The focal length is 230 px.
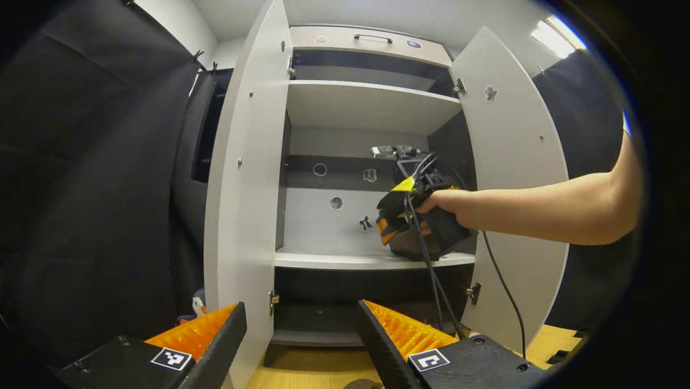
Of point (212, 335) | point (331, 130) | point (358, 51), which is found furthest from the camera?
point (331, 130)

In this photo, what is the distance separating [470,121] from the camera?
0.48 m

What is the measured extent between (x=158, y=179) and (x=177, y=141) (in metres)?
0.24

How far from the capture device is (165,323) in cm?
54.6

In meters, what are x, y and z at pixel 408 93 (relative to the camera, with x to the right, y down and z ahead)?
(0.174, -0.295, 0.523)

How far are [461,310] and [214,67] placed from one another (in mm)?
1685

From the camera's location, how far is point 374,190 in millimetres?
724

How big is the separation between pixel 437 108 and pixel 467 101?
10.9cm

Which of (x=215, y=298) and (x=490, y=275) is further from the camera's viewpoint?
(x=490, y=275)

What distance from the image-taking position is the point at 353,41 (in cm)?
54.9

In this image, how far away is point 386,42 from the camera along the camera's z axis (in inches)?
22.02

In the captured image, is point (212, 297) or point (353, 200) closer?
point (212, 297)

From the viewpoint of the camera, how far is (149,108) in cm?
57.4

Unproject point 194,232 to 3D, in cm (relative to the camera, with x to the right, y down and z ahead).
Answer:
(-59.0, 16.6, 74.6)

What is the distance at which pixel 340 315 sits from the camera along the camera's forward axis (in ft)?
1.69

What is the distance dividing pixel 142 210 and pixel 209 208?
2.259 ft

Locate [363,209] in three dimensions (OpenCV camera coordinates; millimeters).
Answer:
(58, 53, 716)

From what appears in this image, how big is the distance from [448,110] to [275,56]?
0.48 m

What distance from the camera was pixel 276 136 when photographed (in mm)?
399

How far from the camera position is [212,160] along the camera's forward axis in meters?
0.19

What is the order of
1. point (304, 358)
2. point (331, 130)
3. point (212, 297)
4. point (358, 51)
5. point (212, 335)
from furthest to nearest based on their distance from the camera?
point (331, 130) > point (358, 51) > point (304, 358) > point (212, 297) > point (212, 335)

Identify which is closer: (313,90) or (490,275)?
(490,275)

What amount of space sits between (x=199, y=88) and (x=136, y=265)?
103.3 centimetres
